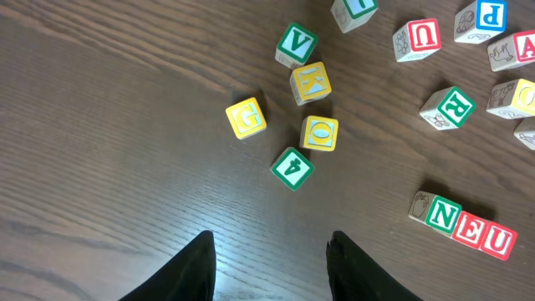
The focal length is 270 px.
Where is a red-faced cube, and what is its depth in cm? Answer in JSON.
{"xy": [500, 237], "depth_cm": 25.9}
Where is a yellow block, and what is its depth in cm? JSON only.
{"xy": [244, 113], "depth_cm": 24.9}
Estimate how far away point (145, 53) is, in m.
0.275
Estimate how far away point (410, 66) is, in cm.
28.6
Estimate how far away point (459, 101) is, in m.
0.257
